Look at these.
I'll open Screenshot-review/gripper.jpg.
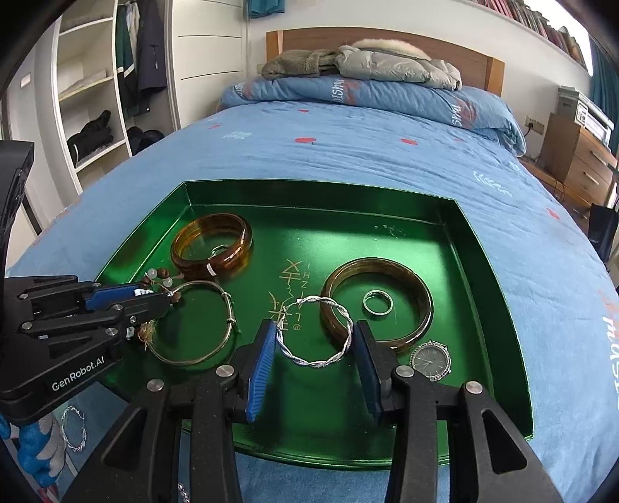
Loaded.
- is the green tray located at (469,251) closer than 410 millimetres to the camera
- yes
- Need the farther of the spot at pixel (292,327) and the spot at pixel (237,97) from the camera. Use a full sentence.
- Between the spot at pixel (292,327) and the spot at pixel (237,97), the greater distance from the camera belongs to the spot at pixel (237,97).
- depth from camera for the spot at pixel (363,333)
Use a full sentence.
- From the lens, the spot at pixel (363,333) is about 101 millimetres away.
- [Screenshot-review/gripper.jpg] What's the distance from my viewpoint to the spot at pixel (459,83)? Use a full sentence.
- Relative to the camera, the spot at pixel (459,83) sits at a depth of 727 millimetres.
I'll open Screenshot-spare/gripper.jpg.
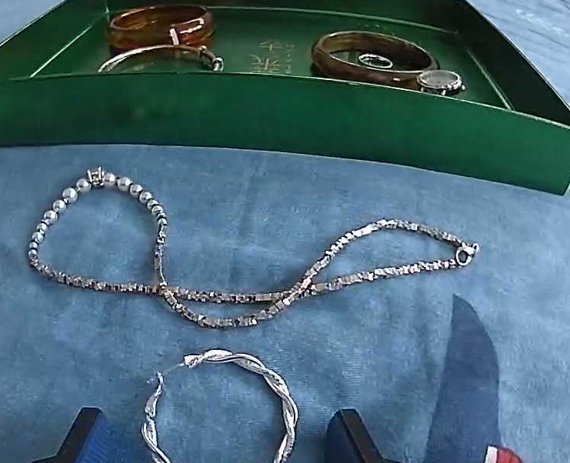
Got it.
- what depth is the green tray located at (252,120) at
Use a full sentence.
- The green tray located at (252,120) lies at roughly 188 millimetres from the camera.
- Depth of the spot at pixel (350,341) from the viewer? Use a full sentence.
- The spot at pixel (350,341) is at a depth of 130 millimetres.
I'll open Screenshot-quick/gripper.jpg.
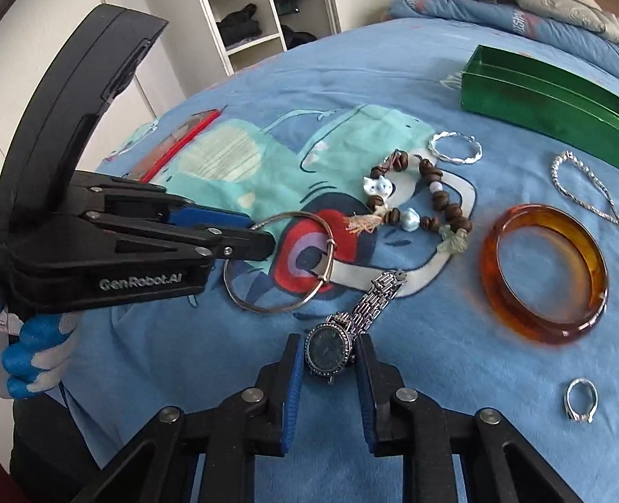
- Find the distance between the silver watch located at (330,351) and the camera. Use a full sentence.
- The depth of the silver watch located at (330,351) is 109 millimetres.
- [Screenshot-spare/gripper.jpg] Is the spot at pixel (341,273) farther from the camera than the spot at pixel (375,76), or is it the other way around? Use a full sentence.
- Seen from the camera, of the spot at pixel (341,273) and the spot at pixel (375,76) the further one is the spot at pixel (375,76).
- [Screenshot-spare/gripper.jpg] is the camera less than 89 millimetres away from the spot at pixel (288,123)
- no
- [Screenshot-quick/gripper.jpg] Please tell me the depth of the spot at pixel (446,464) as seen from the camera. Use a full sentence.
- Seen from the camera, the spot at pixel (446,464) lies at a depth of 42 millimetres.
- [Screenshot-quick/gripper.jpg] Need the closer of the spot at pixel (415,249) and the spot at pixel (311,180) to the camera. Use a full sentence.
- Of the spot at pixel (415,249) and the spot at pixel (311,180), the lower depth value goes to the spot at pixel (415,249).
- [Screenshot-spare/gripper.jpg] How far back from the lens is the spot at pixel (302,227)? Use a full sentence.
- The spot at pixel (302,227) has a depth from the camera of 163 millimetres.
